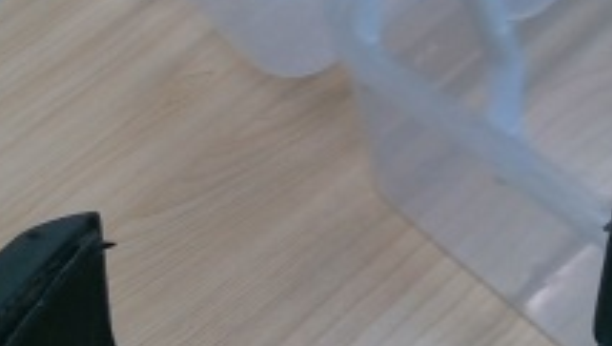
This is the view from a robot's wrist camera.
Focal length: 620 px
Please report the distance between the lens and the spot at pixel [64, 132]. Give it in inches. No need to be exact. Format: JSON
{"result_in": 14}
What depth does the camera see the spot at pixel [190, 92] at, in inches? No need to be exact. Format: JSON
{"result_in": 14}
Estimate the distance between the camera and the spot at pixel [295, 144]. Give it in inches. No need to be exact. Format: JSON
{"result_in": 12}
